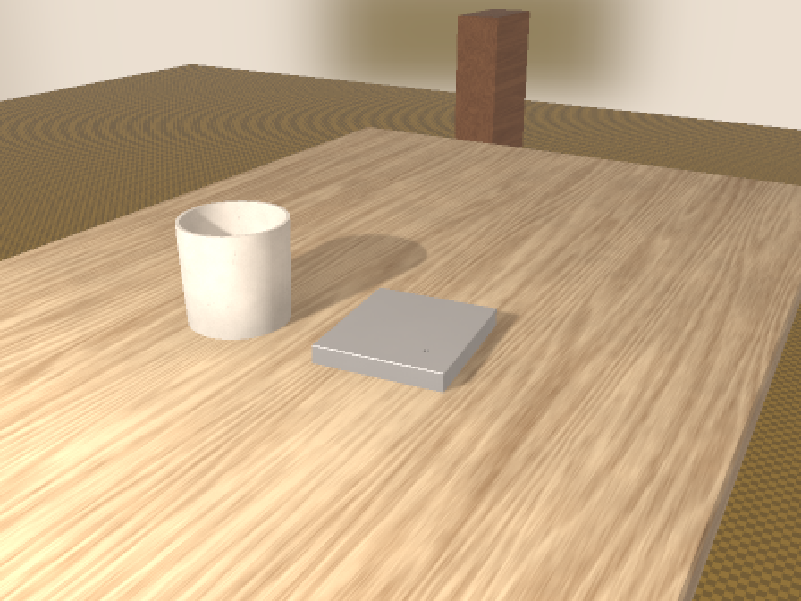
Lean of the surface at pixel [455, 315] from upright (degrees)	90
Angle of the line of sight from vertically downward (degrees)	66
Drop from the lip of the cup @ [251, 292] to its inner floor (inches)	3.1
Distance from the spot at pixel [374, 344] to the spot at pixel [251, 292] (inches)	4.0
